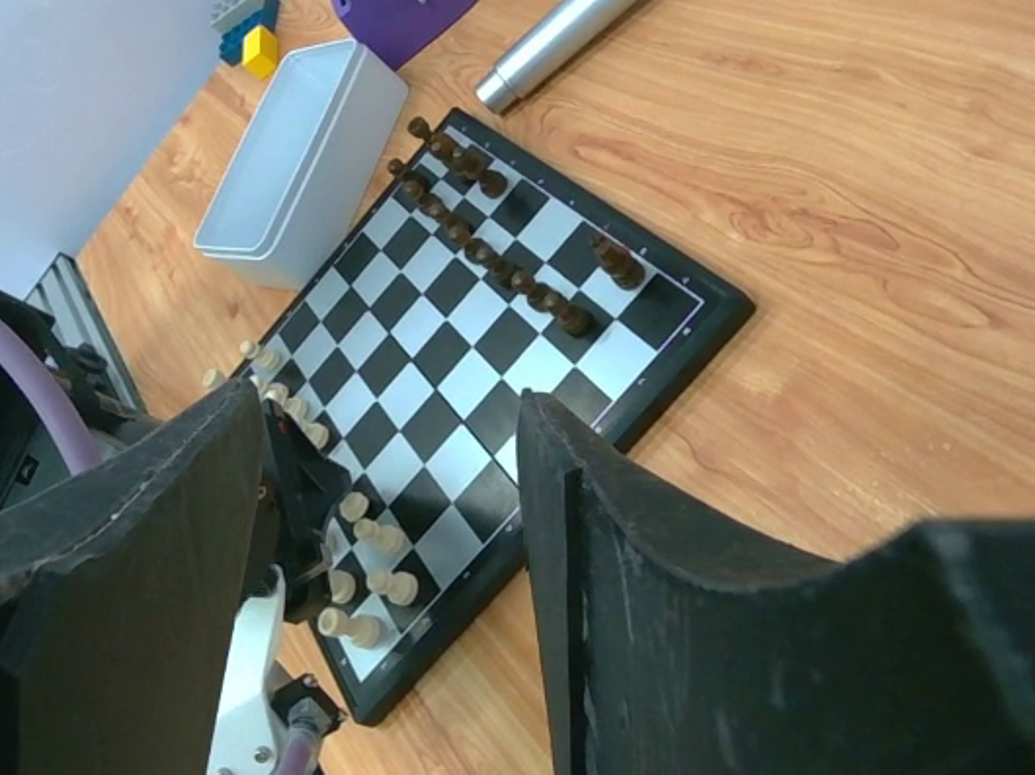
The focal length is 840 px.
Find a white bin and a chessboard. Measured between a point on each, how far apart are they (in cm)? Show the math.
White bin: pixel (332, 102), depth ≈ 61.7 cm
Chessboard: pixel (413, 344), depth ≈ 51.2 cm
Gap in the image plane ≈ 18.3 cm
Depth gap = 61.7 − 51.2 = 10.5 cm
Distance = √(gap in the image plane² + depth gap²) = √(18.3² + 10.5²) = 21.1 cm
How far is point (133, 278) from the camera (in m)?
0.835
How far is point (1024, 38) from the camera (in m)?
0.374
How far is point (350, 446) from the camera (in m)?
0.506
